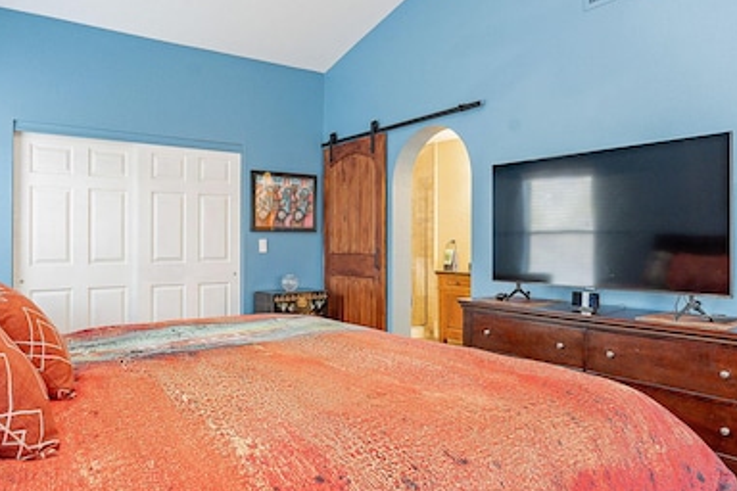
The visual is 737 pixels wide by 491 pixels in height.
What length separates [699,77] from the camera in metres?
2.93

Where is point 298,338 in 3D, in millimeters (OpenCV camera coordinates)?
(-286, 369, 2229)

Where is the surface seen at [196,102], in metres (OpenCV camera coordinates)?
(-1.51, -1.25, 4.77)

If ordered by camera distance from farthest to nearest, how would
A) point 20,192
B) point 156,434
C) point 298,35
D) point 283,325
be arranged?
point 298,35, point 20,192, point 283,325, point 156,434

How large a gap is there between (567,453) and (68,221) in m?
4.11

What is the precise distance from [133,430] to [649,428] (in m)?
1.24

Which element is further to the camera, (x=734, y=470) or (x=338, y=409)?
(x=734, y=470)

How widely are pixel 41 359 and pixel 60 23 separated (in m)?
3.65

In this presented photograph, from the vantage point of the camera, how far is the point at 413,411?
1320 mm

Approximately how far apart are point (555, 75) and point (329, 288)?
2.83 meters

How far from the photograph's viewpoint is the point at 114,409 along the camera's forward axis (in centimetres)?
130

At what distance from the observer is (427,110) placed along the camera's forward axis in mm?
4427

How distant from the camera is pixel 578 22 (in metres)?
3.43

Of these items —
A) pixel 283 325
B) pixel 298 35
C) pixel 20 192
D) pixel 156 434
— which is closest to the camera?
pixel 156 434

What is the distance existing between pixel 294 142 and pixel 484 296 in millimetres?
2431

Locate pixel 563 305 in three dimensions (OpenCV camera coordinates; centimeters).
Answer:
(108, 34, 323)

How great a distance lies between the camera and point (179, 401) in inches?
53.1

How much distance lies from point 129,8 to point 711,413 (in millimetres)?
4386

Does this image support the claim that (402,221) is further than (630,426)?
Yes

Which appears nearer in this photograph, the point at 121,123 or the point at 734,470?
the point at 734,470

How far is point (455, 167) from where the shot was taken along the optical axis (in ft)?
22.4

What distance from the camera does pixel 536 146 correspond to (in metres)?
3.68

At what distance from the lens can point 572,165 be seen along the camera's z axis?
318 centimetres
